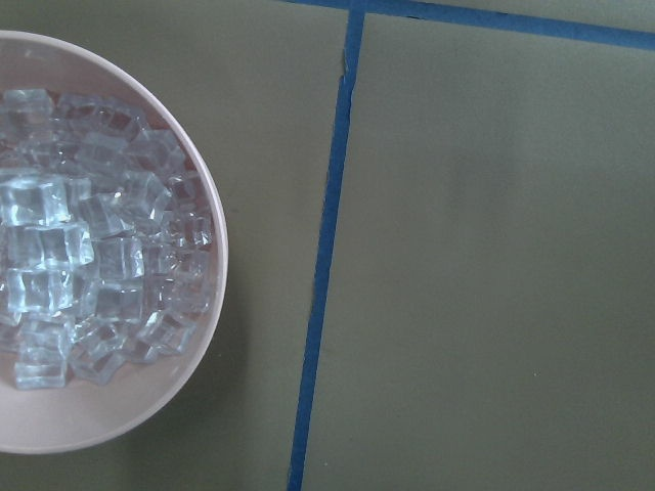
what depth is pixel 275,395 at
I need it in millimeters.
332 mm.

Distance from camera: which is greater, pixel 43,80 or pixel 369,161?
Pixel 369,161.

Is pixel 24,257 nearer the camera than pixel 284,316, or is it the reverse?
Pixel 24,257.

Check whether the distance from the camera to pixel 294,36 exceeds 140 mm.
Yes.

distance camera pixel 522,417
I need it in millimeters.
330 mm.

